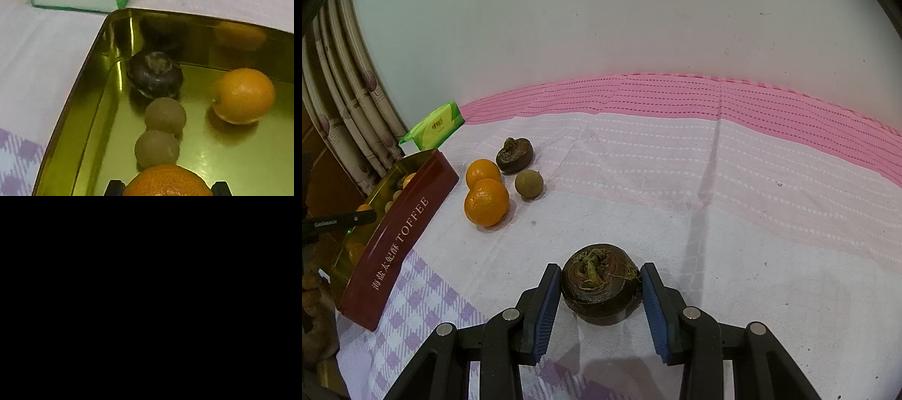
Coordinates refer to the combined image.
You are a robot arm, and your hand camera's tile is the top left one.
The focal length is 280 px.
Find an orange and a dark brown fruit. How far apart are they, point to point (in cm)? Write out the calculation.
Orange: at (244, 94), depth ≈ 15.9 cm
Dark brown fruit: at (155, 73), depth ≈ 17.3 cm
Gap across the image ≈ 5.4 cm
Depth gap = 17.3 - 15.9 = 1.4 cm
Straight-line distance = sqrt(gap across the image^2 + depth gap^2) = sqrt(5.4^2 + 1.4^2) = 5.6 cm
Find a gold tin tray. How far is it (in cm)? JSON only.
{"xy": [283, 181], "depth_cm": 16.2}
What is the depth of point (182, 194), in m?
0.098
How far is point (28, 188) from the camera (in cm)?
15.1
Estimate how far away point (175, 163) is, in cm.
15.4
